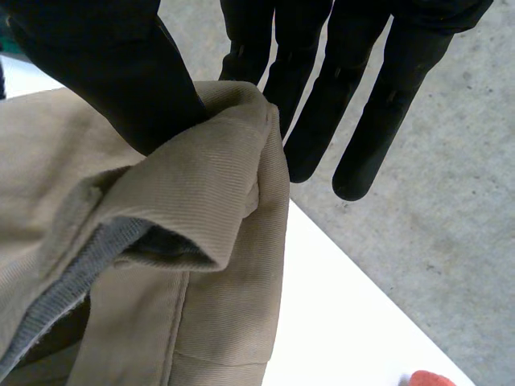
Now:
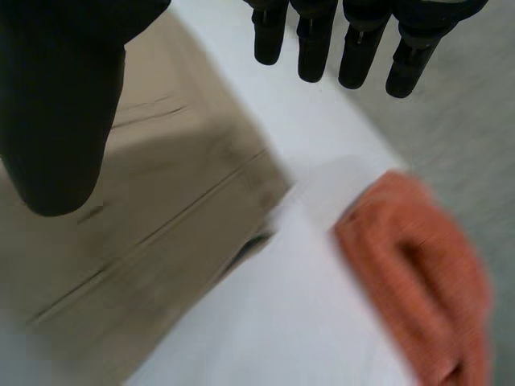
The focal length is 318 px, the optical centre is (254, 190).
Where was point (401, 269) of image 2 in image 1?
out of view
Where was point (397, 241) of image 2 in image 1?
out of view
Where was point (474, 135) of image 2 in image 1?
[488, 310]
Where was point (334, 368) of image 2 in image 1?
out of view
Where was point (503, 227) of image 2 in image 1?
out of view
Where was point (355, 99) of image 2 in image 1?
[368, 272]
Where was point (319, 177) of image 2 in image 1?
out of view
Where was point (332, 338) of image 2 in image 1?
out of view
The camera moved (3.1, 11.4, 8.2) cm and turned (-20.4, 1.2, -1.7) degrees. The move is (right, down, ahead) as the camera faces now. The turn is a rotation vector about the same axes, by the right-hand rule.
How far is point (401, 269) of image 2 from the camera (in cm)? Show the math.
Match in image 1: out of view, so can't triangulate
Depth by eye ≈ 26.7 cm
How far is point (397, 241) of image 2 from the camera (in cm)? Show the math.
Match in image 1: out of view, so can't triangulate
Depth by eye ≈ 26.7 cm
